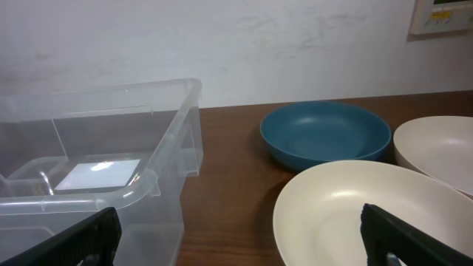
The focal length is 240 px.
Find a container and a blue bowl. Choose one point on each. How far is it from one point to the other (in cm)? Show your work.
Container: at (100, 146), depth ≈ 46.2 cm
Blue bowl: at (315, 132), depth ≈ 46.8 cm
Offset in the image plane ≈ 41.9 cm
Depth offset = 46.8 - 46.2 = 0.6 cm
Distance = sqrt(offset in the image plane^2 + depth offset^2) = sqrt(41.9^2 + 0.6^2) = 41.9 cm
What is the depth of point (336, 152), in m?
0.409
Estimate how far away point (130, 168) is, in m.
0.424
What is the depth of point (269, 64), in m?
0.582
